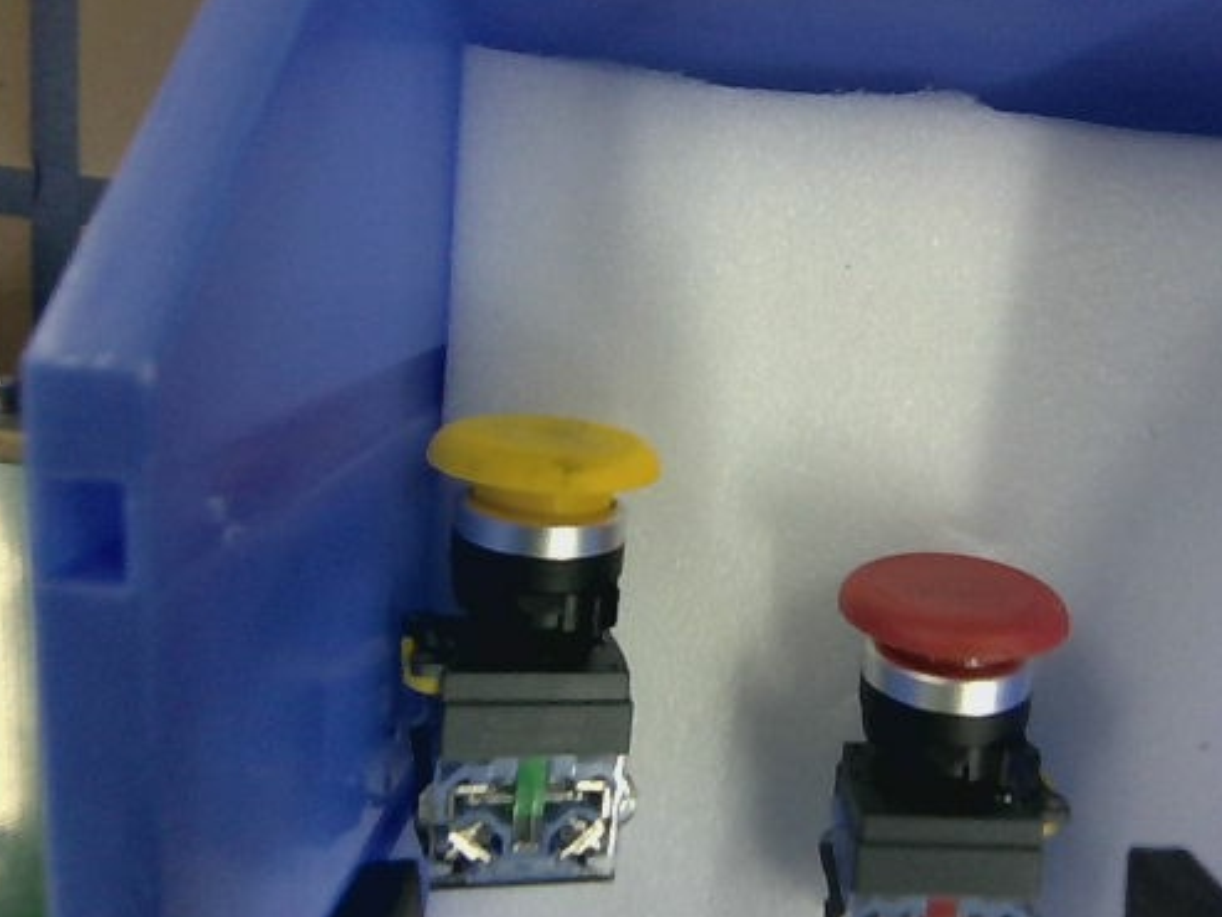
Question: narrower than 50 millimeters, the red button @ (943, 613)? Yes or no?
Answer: Yes

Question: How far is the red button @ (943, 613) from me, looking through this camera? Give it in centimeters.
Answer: Close to 19.7 centimeters.

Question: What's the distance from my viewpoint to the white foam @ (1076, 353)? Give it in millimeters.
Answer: It's about 218 millimeters away.

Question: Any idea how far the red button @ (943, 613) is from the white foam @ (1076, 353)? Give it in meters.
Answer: The distance is about 0.060 meters.

